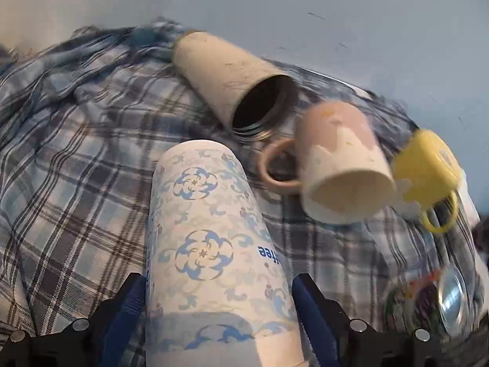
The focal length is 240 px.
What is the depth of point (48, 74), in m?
0.206
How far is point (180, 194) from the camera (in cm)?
12.1
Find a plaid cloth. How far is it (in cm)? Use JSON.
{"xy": [31, 229], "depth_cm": 16.8}
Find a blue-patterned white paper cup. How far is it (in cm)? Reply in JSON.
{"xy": [222, 331], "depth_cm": 7.6}
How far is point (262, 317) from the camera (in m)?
0.081
